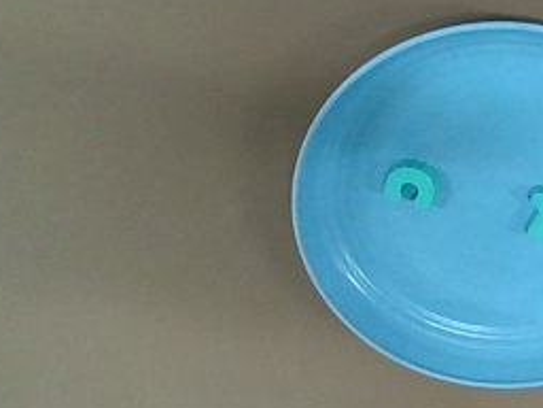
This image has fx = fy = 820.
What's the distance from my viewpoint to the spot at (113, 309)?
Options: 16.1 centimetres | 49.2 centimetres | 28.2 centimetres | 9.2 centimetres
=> 49.2 centimetres
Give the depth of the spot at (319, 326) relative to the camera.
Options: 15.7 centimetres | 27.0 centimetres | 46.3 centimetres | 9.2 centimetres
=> 46.3 centimetres
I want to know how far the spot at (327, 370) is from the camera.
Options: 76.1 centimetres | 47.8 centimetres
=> 47.8 centimetres
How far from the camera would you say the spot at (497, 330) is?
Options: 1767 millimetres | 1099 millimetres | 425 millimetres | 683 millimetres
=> 425 millimetres
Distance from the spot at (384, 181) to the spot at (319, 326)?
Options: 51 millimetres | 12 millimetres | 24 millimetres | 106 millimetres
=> 106 millimetres
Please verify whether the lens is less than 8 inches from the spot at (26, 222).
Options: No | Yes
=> No
